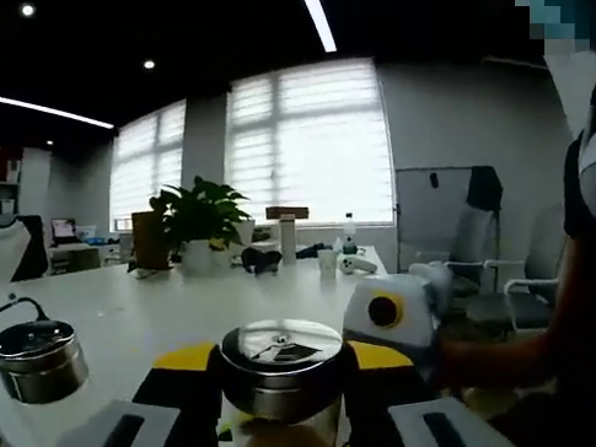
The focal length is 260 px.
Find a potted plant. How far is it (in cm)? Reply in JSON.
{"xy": [200, 215], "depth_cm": 90.4}
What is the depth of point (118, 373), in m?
0.229
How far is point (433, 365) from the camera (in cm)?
15.3
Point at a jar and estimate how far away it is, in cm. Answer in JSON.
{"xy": [283, 366], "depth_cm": 8.8}
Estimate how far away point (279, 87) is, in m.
2.536
